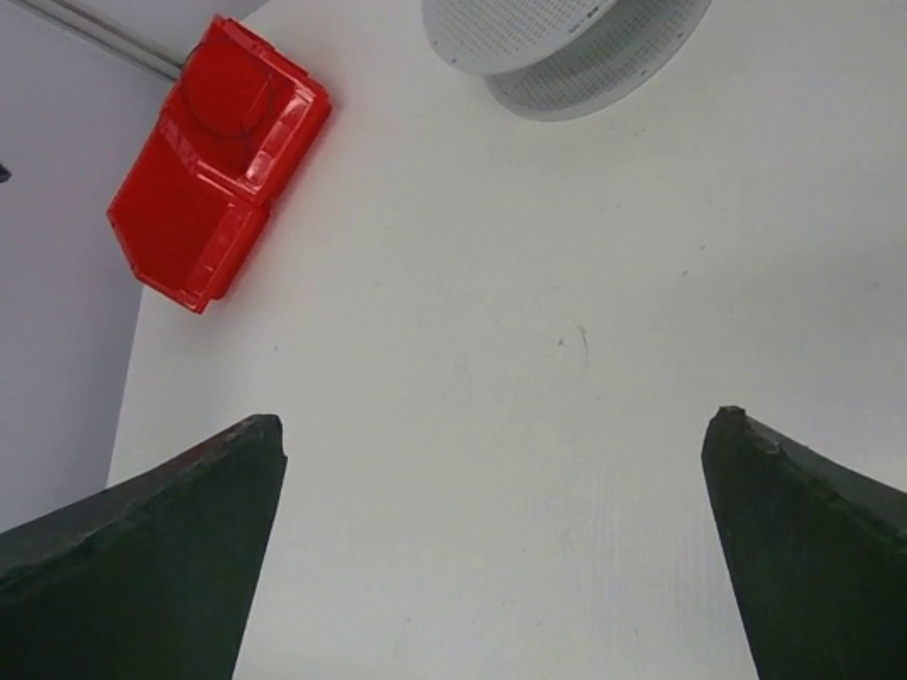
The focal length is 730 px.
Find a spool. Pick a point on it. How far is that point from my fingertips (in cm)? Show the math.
Where the fingertips would meet: pixel (487, 416), depth ≈ 14.9 cm
Spool: pixel (564, 5), depth ≈ 42.0 cm
Forward = object depth - fingertip depth = 42.0 - 14.9 = 27.1 cm
Right of the fingertips ≈ 4.3 cm
Down from the fingertips ≈ -20.5 cm
Total distance = √(forward² + right² + down²) = √(27.1² + 4.3² + (-20.5)²) = 34.3 cm
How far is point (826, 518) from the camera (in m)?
0.092
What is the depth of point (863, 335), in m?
0.334
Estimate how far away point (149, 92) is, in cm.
96.8
